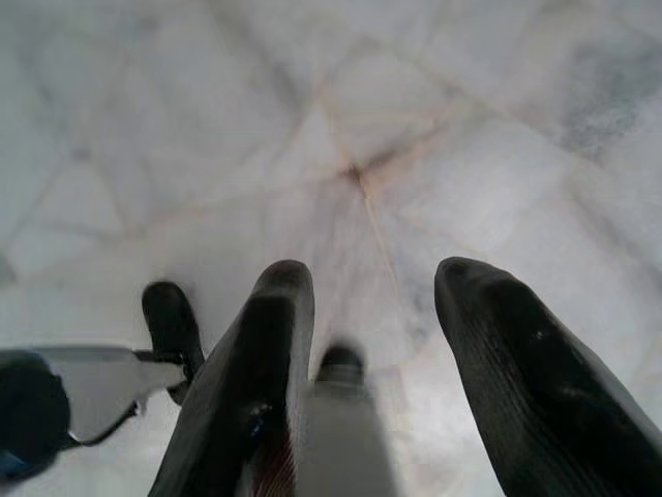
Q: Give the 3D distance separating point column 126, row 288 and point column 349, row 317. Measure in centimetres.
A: 36.3 centimetres
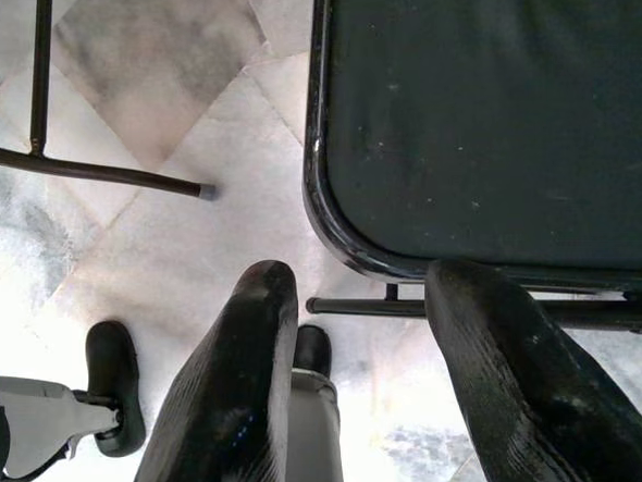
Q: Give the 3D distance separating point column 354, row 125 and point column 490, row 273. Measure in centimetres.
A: 18.9 centimetres
